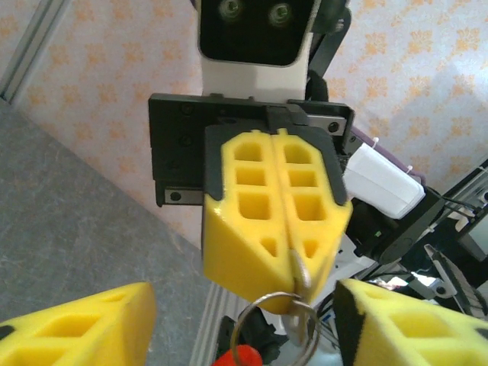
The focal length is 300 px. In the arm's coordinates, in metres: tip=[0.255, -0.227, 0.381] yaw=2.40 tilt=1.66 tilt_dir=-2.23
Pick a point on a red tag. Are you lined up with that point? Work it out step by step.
Red tag: pixel (252, 354)
Spot straight below the gripper: (244, 294)
Error right in the picture ≈ 0.008 m
Error up in the picture ≈ -0.013 m
Picture right, in the arm's axes = (cos(yaw), sin(yaw)) = (cos(2.40), sin(2.40)) = (-0.737, 0.675)
Picture up, in the arm's axes = (-sin(yaw), cos(yaw)) = (-0.675, -0.737)
Move = error right × picture right + error up × picture up = 0.008 × (-0.737, 0.675) + (-0.013) × (-0.675, -0.737) = (0.003, 0.015) m
Goal = tip + move = (0.255, -0.227) + (0.003, 0.015) = (0.258, -0.212) m
Distance to move = √(0.003² + 0.015²) = 0.015 m
Lined up (within 0.02 m)? 0.015 < 0.02, so yes
